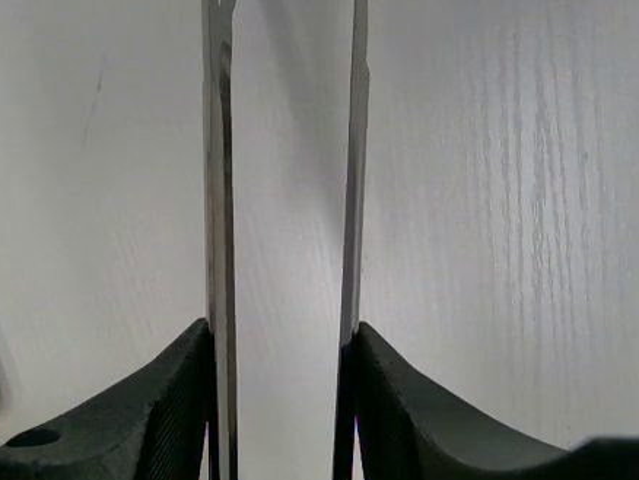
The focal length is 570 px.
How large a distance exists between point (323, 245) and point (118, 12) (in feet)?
0.39

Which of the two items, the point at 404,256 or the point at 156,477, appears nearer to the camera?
the point at 156,477

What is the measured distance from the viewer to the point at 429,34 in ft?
0.67

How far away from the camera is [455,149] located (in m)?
0.21

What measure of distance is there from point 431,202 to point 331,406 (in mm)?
107

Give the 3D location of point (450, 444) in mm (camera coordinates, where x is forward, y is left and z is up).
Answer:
(73, -17, -26)

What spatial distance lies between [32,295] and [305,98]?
0.16m

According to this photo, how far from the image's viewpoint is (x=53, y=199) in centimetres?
24.2

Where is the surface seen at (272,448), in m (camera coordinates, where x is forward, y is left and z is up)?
(0.275, 0.023, -0.103)

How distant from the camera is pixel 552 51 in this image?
201 mm

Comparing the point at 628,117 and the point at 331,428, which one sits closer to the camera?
the point at 628,117

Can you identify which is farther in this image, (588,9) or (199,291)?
(199,291)

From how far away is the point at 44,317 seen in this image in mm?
264

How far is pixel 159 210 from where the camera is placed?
23.8 cm

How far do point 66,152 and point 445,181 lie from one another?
0.505ft

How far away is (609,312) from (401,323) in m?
0.08

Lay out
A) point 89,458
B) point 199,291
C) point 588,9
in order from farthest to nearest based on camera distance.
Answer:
point 199,291 → point 588,9 → point 89,458

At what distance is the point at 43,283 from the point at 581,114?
235 mm

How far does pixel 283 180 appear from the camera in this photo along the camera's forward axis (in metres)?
0.23

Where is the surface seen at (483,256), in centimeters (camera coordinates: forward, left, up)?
(22.8, -6.5, -0.7)

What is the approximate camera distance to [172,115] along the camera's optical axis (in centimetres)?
22.4

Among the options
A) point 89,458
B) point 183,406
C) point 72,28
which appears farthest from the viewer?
point 72,28

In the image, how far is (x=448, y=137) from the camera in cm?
21.4
